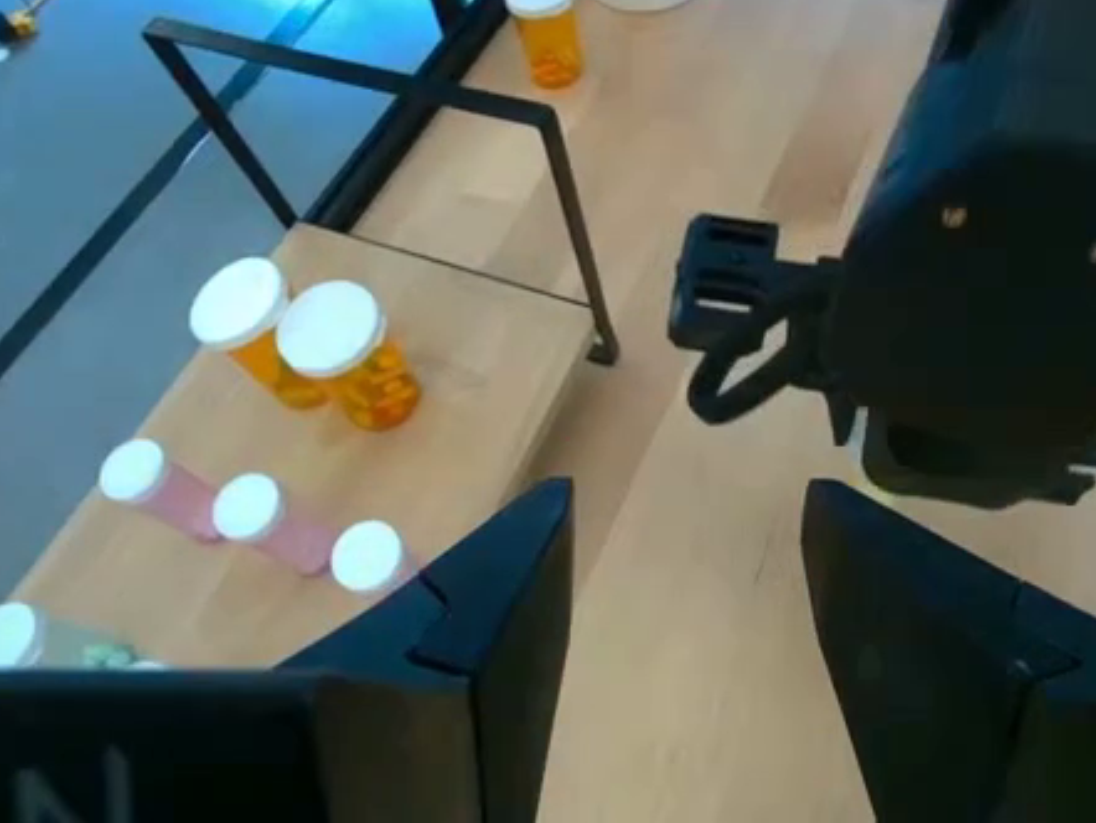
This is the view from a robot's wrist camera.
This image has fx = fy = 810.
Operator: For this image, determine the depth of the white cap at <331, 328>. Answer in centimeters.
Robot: Approx. 34.3 centimeters.
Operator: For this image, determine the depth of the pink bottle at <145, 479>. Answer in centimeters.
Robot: Approx. 32.3 centimeters.
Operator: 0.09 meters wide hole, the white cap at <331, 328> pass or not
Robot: Yes.
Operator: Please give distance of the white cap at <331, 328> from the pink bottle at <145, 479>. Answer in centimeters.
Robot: Approx. 9.5 centimeters.
